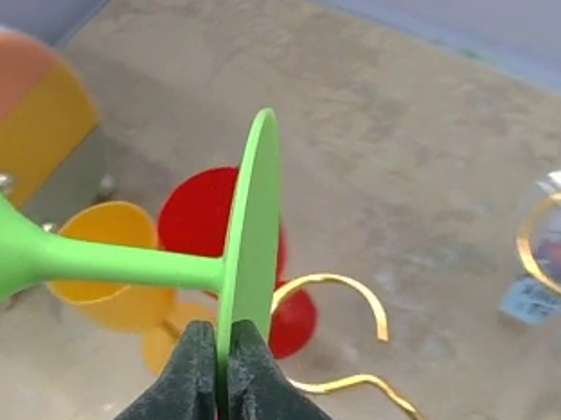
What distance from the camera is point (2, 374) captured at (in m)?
0.65

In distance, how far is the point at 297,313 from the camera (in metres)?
0.60

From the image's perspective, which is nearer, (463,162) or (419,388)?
(419,388)

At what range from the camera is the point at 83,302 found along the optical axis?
475 mm

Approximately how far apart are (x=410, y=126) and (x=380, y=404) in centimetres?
27.4

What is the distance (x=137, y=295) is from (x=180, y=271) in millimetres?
331

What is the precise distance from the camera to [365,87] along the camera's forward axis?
28.79 inches

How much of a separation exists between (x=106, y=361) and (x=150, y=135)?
0.855ft

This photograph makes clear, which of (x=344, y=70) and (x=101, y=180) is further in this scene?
(x=344, y=70)

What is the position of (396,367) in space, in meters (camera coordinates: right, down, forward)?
(0.092, 0.126, 0.565)

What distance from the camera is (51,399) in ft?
2.03

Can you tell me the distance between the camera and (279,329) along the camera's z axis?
1.950ft

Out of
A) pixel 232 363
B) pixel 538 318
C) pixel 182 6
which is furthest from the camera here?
pixel 182 6

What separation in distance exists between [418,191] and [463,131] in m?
0.07

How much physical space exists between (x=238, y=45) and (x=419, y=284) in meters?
0.36

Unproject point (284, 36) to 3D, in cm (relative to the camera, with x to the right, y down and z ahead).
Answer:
(0.4, -19.2, 80.0)

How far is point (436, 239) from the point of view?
619 millimetres

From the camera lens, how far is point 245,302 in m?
0.15

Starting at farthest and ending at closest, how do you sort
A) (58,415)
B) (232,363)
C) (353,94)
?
(353,94), (58,415), (232,363)

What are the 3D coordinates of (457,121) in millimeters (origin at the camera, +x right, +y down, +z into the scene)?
(165, -82, 682)

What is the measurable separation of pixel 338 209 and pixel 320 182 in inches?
1.46

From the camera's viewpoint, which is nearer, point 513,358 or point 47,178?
point 513,358

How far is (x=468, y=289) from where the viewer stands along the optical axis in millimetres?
587
